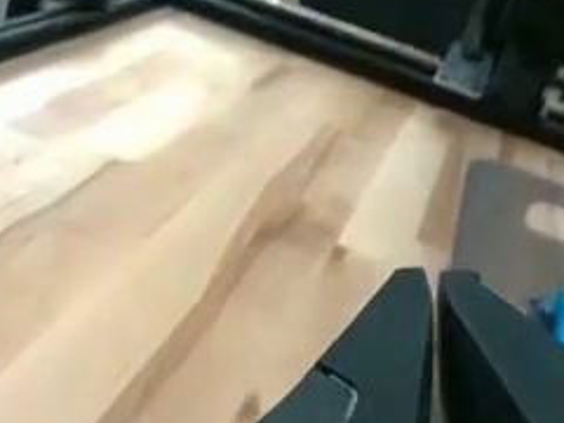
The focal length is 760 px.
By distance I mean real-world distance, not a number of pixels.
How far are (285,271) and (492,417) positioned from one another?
0.263m

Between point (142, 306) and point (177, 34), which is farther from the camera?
point (177, 34)

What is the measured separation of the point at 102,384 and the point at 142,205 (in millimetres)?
103

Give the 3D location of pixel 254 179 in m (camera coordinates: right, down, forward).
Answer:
(-0.013, -0.016, 0.390)

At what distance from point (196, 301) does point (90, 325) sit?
0.138 feet

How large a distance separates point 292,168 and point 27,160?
0.130 metres

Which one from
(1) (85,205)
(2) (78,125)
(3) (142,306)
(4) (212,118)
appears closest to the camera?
(3) (142,306)

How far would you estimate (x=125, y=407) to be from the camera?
26.2 cm

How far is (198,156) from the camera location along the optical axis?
15.51 inches

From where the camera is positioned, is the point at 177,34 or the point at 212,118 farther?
the point at 177,34

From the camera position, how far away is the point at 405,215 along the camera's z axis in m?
0.396

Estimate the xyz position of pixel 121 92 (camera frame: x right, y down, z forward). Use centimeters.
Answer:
(-8.8, -6.6, 43.0)

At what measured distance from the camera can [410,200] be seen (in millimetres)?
408

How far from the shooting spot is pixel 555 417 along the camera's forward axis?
64 mm

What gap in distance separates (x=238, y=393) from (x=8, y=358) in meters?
0.078

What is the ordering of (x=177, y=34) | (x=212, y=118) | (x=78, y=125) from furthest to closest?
(x=177, y=34), (x=212, y=118), (x=78, y=125)

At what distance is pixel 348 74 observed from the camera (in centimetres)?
53.3

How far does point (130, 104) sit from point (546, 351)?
36.7 cm

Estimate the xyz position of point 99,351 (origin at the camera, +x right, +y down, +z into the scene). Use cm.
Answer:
(-6.3, 4.9, 27.9)

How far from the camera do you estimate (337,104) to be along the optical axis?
48.3 cm

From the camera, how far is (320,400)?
0.069m

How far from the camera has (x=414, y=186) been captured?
16.60 inches

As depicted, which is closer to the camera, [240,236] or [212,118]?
[240,236]
